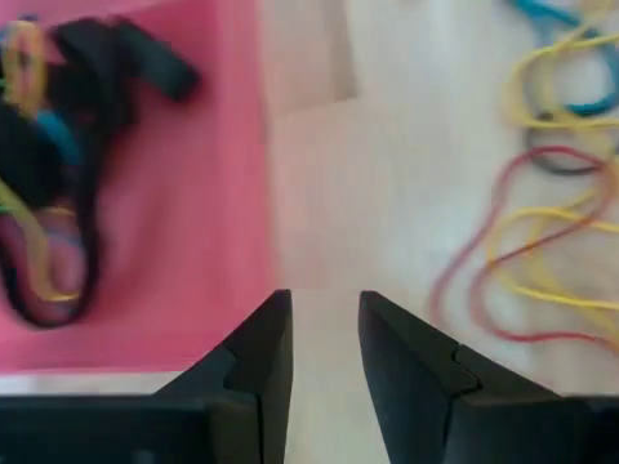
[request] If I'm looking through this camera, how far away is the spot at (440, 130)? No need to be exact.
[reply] 18 centimeters
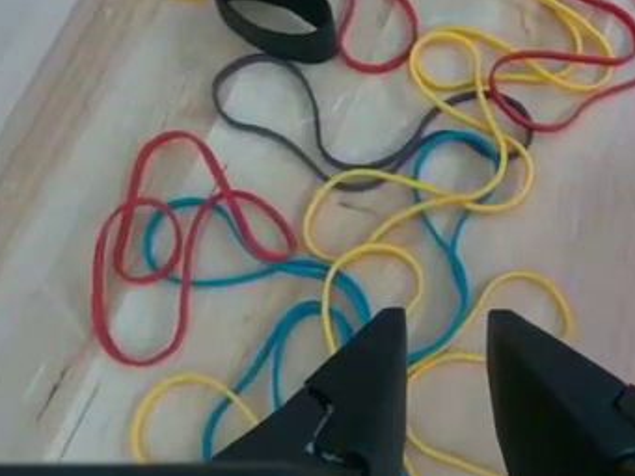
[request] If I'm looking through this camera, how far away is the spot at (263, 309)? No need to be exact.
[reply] 21 centimeters
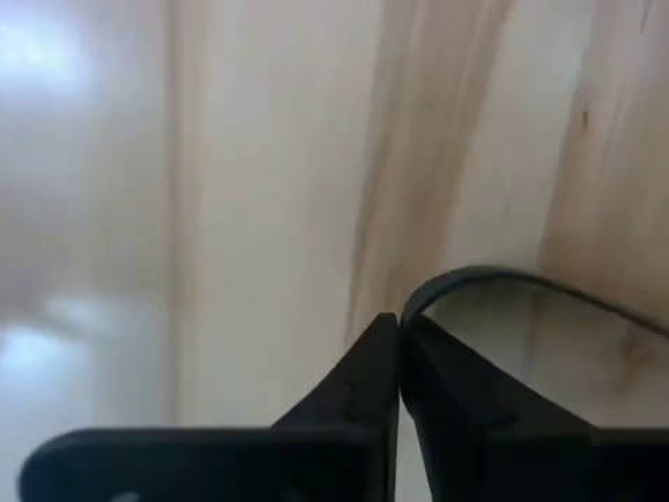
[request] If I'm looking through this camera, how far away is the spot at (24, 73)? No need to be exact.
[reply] 14 centimeters
